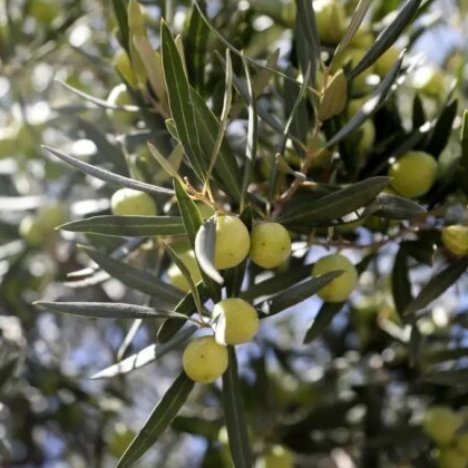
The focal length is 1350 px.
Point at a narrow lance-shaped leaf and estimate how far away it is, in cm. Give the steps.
Position in the image: (181, 100)
Opposite edges: (162, 21), (202, 178)
Apparent span = √((202 - 162)² + (178 - 21)²) = 162 px
Actual span ≈ 5.5 cm
Depth = focal length · actual span / apparent span = 1350 · 5.5 / 162 = 45.8 cm
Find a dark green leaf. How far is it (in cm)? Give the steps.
Position in the image: (108, 310)
Opposite edges: (35, 305), (187, 318)
Apparent span = √((187 - 35)² + (318 - 305)²) = 153 px
Actual span ≈ 5.2 cm
Depth = focal length · actual span / apparent span = 1350 · 5.2 / 153 = 45.9 cm
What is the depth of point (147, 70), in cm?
51.7
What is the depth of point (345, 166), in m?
0.53
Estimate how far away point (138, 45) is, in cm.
50.8
